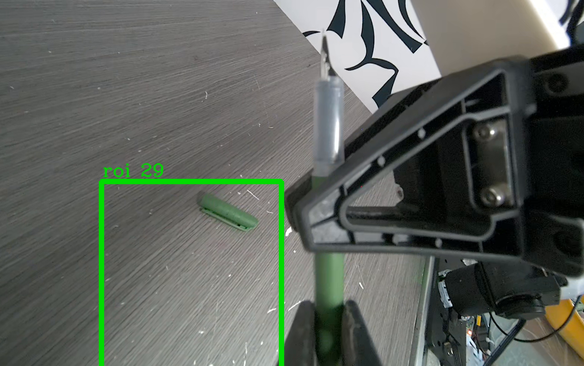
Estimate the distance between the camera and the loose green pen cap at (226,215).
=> around 26.4 cm
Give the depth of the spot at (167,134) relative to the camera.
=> around 28.1 cm
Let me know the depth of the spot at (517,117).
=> around 7.2 cm
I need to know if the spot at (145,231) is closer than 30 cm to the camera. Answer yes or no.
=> yes
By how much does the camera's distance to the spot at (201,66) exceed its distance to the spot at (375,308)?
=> around 4.7 cm
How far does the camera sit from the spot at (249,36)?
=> around 45.3 cm
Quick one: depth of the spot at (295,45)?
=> around 53.4 cm
